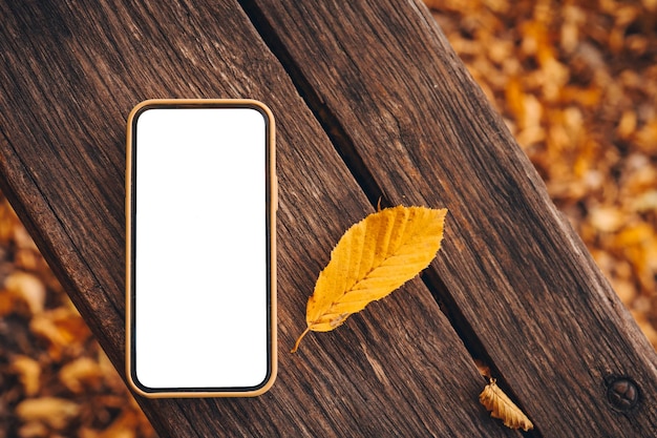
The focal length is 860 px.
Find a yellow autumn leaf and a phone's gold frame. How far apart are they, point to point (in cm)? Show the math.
Yellow autumn leaf: at (373, 263), depth ≈ 44.0 cm
Phone's gold frame: at (272, 246), depth ≈ 43.7 cm
Gap across the image ≈ 5.2 cm
Depth gap = 44.0 − 43.7 = 0.3 cm
Straight-line distance = √(gap across the image² + depth gap²) = √(5.2² + 0.3²) = 5.2 cm
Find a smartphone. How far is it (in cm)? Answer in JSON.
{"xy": [199, 249], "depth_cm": 44.2}
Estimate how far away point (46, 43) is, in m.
0.44
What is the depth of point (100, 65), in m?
0.44
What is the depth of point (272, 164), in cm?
43.7
